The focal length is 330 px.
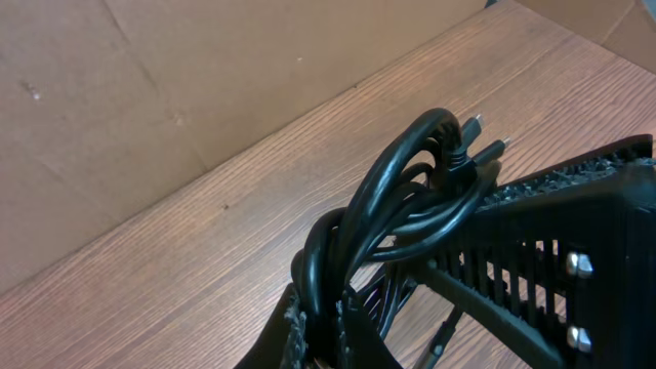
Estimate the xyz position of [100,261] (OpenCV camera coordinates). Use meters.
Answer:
(-0.317, 0.107, 0.459)

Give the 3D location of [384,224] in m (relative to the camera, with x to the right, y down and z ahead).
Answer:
(0.017, 0.012, 0.101)

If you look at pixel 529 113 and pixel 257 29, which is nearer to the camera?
pixel 257 29

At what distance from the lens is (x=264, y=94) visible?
49.6cm

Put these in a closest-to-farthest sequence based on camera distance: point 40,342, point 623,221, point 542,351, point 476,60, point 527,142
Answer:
point 623,221, point 542,351, point 40,342, point 527,142, point 476,60

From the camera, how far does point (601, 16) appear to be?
0.617 m

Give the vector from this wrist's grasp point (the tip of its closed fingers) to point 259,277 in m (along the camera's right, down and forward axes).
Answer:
(-0.091, 0.089, 0.346)

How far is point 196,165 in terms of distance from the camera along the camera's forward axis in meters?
0.505

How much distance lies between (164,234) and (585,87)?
744 millimetres

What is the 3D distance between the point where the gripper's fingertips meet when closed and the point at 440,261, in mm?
58

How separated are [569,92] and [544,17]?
0.711ft

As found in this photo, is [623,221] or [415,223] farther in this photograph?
[415,223]

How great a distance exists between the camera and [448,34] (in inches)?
26.48

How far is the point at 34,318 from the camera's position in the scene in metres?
0.425

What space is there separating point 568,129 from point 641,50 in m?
0.237

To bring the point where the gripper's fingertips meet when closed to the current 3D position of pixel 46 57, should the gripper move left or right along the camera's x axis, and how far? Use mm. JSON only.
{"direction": "left", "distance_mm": 257}

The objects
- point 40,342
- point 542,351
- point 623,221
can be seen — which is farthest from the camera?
point 40,342

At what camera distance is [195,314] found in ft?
1.379

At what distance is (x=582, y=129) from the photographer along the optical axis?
1.779 feet

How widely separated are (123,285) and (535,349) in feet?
1.595

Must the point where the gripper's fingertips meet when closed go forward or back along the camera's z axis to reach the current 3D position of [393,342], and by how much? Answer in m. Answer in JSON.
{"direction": "forward", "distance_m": 0.301}

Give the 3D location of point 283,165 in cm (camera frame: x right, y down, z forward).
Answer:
(-7.2, -3.1, 52.8)

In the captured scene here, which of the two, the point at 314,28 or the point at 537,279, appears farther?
the point at 314,28

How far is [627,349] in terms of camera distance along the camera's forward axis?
8.3cm

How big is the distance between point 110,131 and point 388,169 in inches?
15.74

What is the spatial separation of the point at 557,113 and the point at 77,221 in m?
0.752

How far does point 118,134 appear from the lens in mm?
394
